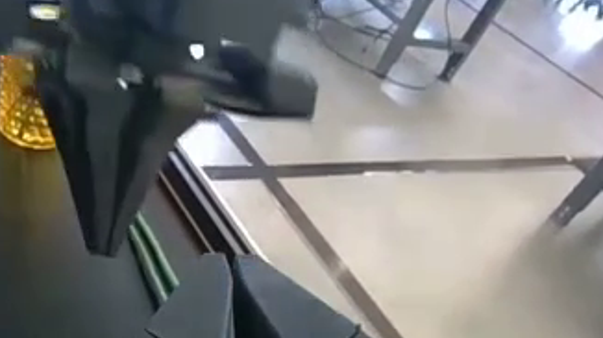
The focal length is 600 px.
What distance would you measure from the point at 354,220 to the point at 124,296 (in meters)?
1.80

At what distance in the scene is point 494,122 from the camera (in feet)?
11.38

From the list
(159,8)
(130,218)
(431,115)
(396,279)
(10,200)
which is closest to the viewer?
(159,8)

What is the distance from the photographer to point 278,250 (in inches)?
73.03

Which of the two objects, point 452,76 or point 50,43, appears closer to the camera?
point 50,43

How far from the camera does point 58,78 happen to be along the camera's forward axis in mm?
225

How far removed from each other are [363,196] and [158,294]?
1.95 m

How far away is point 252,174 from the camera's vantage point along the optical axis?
2115mm

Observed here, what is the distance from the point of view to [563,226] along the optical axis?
2813 mm

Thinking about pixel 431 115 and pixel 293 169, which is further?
pixel 431 115

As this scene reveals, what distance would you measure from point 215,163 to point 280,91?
1.82 meters

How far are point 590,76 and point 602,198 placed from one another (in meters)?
1.94

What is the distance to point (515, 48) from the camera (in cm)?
484.3

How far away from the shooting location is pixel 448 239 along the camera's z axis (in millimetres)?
2331

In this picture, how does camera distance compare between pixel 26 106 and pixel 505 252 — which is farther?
pixel 505 252

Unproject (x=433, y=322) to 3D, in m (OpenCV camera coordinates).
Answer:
(0.386, 0.463, 1.906)

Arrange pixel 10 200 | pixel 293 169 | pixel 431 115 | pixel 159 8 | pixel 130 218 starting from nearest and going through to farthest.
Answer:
1. pixel 159 8
2. pixel 130 218
3. pixel 10 200
4. pixel 293 169
5. pixel 431 115

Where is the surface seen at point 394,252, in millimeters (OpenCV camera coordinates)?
(302, 281, 2118)

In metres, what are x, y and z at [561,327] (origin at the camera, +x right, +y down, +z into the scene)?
(0.845, 0.531, 2.178)

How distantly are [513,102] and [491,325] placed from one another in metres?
2.15

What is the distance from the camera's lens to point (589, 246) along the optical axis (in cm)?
274.8

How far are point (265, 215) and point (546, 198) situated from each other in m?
1.57

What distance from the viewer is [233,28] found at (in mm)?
213
